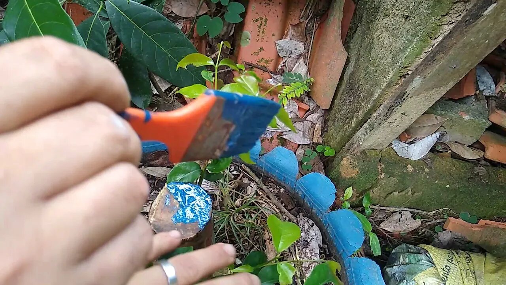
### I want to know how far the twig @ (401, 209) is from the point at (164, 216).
about 19.6 in

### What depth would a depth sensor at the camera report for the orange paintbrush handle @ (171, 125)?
about 14.8 in

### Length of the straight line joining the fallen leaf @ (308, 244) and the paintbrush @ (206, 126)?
about 19.4 in

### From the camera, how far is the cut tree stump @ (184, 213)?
about 23.8 in

